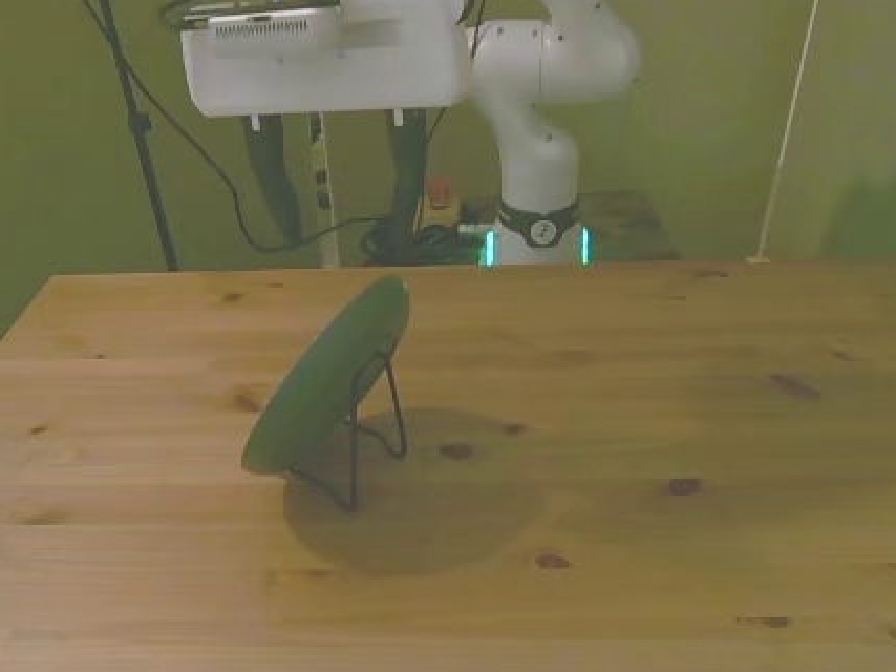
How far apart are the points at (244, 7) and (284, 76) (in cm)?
4.8
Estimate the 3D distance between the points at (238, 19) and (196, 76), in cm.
5.4
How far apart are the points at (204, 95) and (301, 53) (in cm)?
8.4
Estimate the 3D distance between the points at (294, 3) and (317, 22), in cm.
2.1
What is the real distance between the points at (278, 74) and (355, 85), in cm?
5.7
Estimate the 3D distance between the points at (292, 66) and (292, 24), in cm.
2.6
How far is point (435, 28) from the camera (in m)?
0.49
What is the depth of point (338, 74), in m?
0.52
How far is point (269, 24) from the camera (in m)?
0.53
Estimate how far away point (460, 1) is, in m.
0.49
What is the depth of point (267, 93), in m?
0.55
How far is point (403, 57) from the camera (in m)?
0.50
